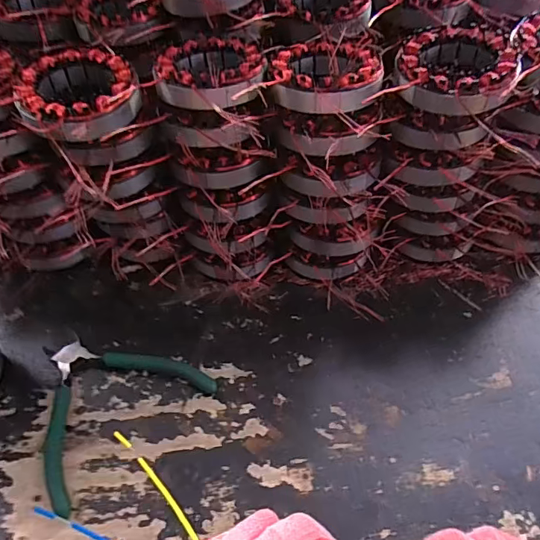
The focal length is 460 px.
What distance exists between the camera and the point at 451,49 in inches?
14.72

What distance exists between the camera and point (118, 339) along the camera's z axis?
0.410 meters

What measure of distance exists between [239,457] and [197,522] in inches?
1.98

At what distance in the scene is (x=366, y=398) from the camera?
0.370 meters

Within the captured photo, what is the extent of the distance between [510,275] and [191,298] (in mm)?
306

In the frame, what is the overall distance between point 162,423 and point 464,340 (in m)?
0.264

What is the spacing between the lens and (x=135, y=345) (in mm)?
408

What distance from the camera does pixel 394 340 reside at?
0.406m

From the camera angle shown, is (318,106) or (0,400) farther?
(0,400)

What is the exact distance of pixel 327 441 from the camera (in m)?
0.347

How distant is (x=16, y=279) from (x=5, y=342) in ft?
0.212

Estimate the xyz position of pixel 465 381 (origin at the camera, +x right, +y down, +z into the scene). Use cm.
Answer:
(16.0, 9.1, 38.0)

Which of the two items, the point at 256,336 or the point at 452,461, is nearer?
the point at 452,461

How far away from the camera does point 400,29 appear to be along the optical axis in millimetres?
446

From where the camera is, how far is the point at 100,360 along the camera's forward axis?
390 millimetres

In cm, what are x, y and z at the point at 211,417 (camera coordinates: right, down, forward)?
(-4.6, 11.5, 36.2)

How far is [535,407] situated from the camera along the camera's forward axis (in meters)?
0.364

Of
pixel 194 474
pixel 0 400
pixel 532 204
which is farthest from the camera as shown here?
pixel 532 204

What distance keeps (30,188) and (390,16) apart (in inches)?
14.39

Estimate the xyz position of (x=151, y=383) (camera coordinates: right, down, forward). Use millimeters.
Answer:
(-98, 94, 382)

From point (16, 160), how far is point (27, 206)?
43 millimetres

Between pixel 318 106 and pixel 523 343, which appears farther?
pixel 523 343

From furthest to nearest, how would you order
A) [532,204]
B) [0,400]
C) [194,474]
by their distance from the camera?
1. [532,204]
2. [0,400]
3. [194,474]
